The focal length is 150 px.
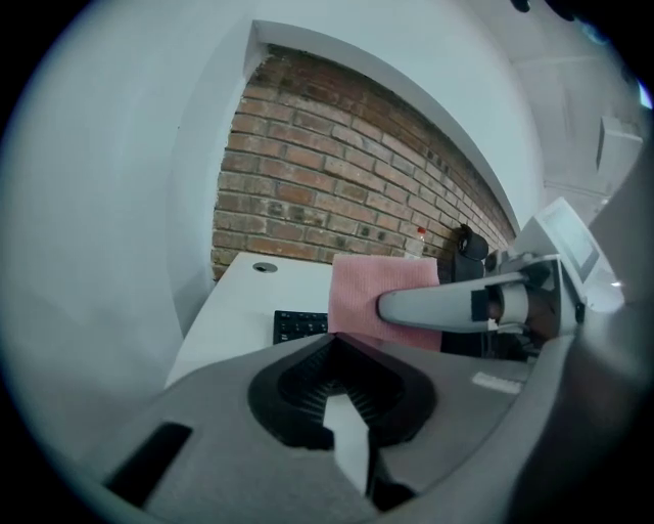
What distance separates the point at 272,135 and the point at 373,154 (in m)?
0.336

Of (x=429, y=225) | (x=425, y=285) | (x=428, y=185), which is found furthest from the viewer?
(x=429, y=225)

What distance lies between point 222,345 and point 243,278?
18.2 cm

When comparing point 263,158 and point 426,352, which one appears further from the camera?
point 263,158

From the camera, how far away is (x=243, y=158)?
0.363m

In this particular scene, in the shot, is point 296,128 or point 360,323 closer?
point 360,323

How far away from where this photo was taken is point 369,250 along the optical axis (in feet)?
1.952

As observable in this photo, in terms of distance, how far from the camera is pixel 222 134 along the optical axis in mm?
303

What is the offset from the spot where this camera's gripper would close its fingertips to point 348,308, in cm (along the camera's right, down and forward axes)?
(0.7, -1.3, 1.5)

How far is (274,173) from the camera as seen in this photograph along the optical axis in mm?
406

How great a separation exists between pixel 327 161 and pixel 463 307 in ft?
1.658

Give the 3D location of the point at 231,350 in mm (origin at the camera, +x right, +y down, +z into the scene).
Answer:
(-130, 117, 163)

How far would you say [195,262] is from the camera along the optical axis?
13.84 inches

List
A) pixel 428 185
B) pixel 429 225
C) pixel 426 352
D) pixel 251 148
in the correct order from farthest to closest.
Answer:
pixel 429 225 → pixel 428 185 → pixel 251 148 → pixel 426 352

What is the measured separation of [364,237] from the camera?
0.569 metres

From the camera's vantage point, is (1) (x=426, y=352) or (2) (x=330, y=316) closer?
(1) (x=426, y=352)

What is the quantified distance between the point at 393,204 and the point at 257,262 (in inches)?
20.74

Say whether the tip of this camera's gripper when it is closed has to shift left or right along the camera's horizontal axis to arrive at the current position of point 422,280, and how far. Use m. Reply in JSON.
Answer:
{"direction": "right", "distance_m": 0.067}

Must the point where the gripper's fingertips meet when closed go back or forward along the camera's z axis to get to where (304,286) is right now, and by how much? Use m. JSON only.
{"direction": "forward", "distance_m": 0.264}

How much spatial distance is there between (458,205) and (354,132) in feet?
2.211

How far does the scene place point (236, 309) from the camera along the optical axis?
23.3cm

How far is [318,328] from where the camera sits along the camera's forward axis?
0.211 meters

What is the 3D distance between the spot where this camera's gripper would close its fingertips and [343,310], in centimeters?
1.9

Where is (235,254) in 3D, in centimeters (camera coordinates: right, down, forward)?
(-31.0, -2.0, 45.2)

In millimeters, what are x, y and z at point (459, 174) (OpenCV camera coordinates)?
(669, -450, 609)

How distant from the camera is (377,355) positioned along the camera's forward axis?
74 millimetres

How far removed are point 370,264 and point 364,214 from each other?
17.65 inches
